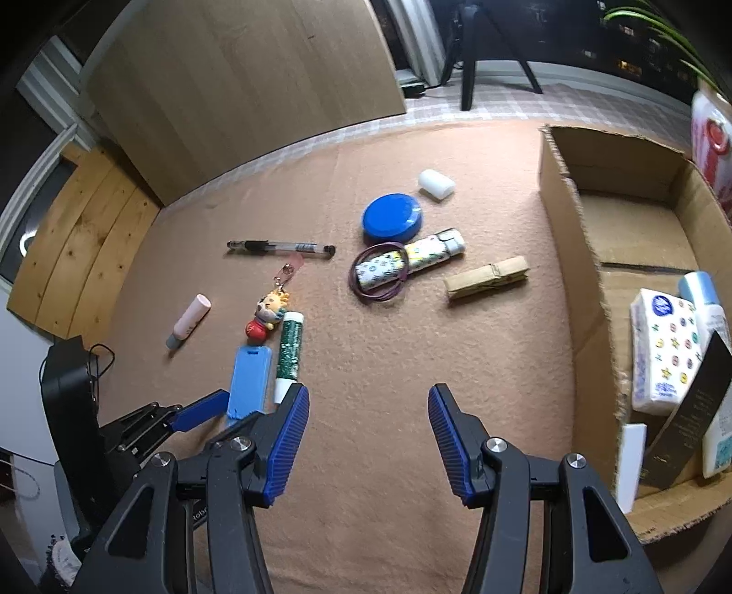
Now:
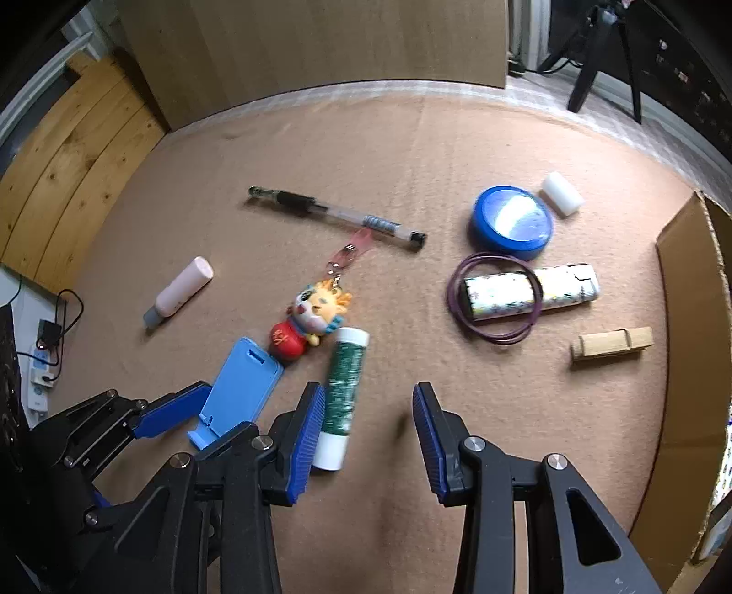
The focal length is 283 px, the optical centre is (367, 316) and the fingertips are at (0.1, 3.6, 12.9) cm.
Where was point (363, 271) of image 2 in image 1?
[299, 279]
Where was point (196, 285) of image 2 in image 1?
[200, 313]
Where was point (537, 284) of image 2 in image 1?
[404, 254]
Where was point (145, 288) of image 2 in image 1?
[164, 324]
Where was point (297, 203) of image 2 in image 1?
[257, 246]
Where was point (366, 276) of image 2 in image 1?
[301, 282]
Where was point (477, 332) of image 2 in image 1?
[368, 297]
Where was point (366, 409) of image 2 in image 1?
[305, 362]
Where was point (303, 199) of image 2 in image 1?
[260, 243]
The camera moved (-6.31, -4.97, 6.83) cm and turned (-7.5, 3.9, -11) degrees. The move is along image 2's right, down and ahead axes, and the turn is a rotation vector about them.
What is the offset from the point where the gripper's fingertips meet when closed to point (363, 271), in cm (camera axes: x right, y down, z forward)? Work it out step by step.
Same point in image 1: (299, 279)
Lens distortion: small
Without the rotation = (299, 279) rotated by (7.5, -3.9, 11) degrees = (288, 225)
Disparity in x = 288 - 363 = -75 px
Pixels from centre = 288 - 367 = -79 px
Depth = (focal length · move right - pixels from centre · move ahead) / disparity = (283 · (-6.31) - (-79) · 6.83) / (-75) = (-1785.73 - (-539.57)) / (-75) = -1246.16 / (-75) = 16.6 cm
Right of the camera = (x - centre x) · depth / focal length = (363 - 367) · 16.6 / 283 = -0.2 cm
Down from the camera = (y - centre y) · depth / focal length = (271 - 316) · 16.6 / 283 = -2.6 cm
Offset = (right, down, depth) - fingertips = (-0.2, -2.6, 16.6) - (0.1, 3.6, 12.9) = (-0.3, -6.2, 3.7) cm
Would closing now pinch that exact spot? no
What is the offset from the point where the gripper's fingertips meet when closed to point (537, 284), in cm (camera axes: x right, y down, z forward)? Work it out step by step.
Same point in image 1: (404, 254)
Lens distortion: too large to triangulate
Estimated depth ≈ 12.6 cm
Right of the camera ≈ 8.8 cm
Down from the camera ≈ -1.7 cm
Offset = (right, down, depth) - fingertips = (8.8, -1.7, 12.6) - (0.1, 3.6, 12.9) = (8.7, -5.3, -0.3) cm
Would closing now pinch that exact spot? no
